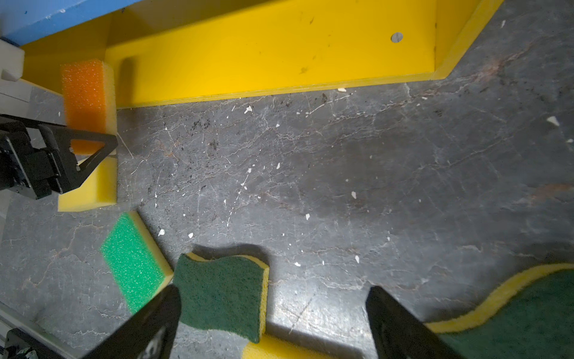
With respect to the image's vertical axis, is the orange sponge located at column 88, row 91 displaced down or up from the yellow sponge located at column 96, row 193?
Answer: up
To back off from the orange sponge located at column 88, row 91, should the gripper slide right or left?
Answer: right
As pictured, is the yellow sponge located at column 96, row 193 to the right or the left of the gripper fingers?
Answer: left
